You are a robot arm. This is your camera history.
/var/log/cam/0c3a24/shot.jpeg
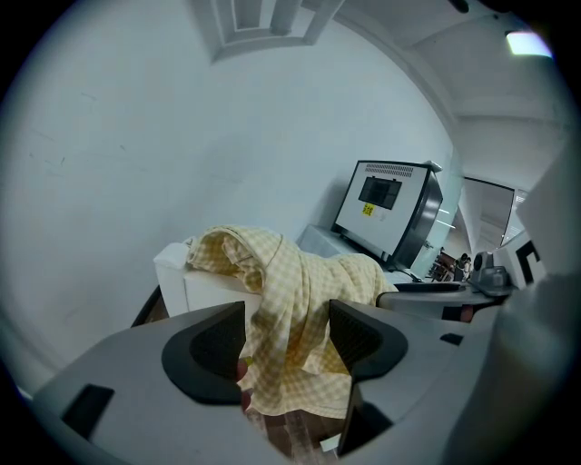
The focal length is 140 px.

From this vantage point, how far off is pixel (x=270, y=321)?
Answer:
70 mm
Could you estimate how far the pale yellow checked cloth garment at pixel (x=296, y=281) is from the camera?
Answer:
82 mm
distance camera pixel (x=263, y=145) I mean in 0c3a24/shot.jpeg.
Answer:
685 mm
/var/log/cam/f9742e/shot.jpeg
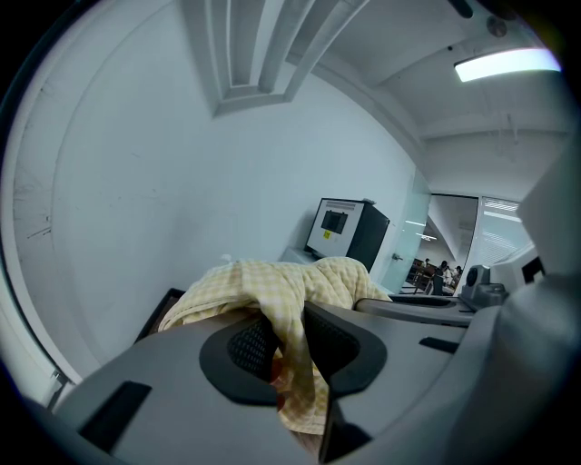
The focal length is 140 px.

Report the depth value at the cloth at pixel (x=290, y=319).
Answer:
84 mm
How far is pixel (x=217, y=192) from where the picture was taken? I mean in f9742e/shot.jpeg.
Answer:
937 mm
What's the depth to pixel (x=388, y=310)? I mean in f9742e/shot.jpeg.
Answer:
87 mm
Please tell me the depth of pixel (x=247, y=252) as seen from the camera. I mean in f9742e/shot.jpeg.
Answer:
1094 mm
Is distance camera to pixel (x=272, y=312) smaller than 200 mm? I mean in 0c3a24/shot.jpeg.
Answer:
Yes
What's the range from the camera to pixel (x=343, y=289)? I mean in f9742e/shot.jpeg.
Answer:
118 mm
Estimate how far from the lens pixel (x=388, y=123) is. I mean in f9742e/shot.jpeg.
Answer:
1319 mm
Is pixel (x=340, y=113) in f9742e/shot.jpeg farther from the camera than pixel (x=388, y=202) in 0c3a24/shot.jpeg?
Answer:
Yes
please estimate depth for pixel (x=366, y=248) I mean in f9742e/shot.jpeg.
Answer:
816 mm
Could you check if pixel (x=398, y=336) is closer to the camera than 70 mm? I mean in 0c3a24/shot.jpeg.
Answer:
Yes
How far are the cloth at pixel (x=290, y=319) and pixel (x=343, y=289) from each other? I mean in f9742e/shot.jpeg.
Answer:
60 mm
